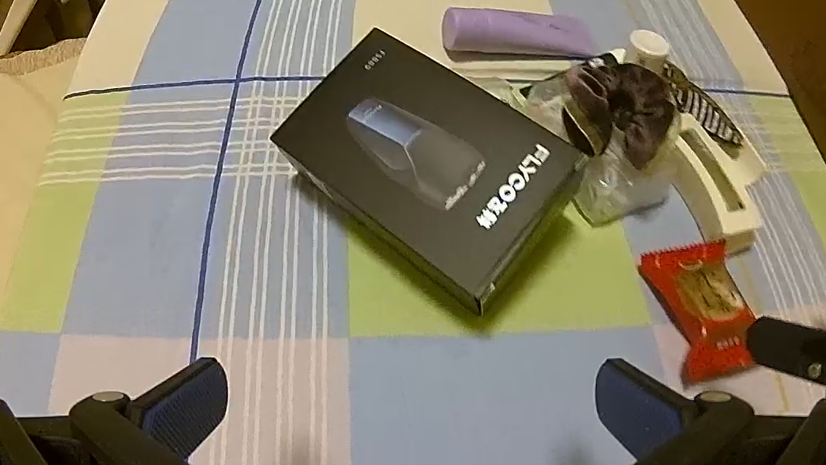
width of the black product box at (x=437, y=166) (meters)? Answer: 0.079 meters
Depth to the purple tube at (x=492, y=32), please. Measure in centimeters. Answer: 34.2 centimeters
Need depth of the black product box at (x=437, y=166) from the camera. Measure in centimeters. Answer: 24.0 centimeters
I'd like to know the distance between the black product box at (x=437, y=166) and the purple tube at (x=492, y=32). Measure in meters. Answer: 0.146 meters
